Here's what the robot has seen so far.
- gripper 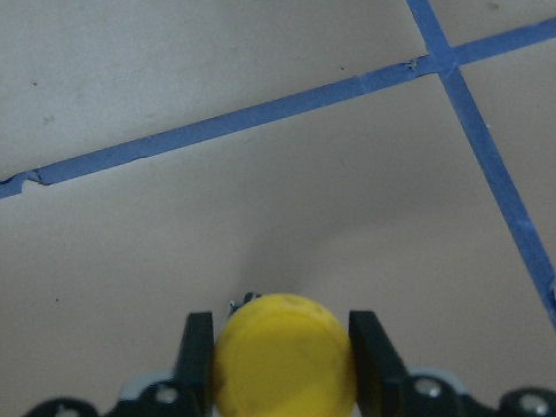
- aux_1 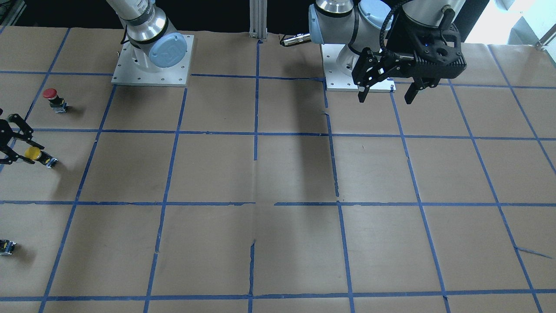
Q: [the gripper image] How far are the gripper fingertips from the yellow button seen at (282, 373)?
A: Looks like 2.2 cm.
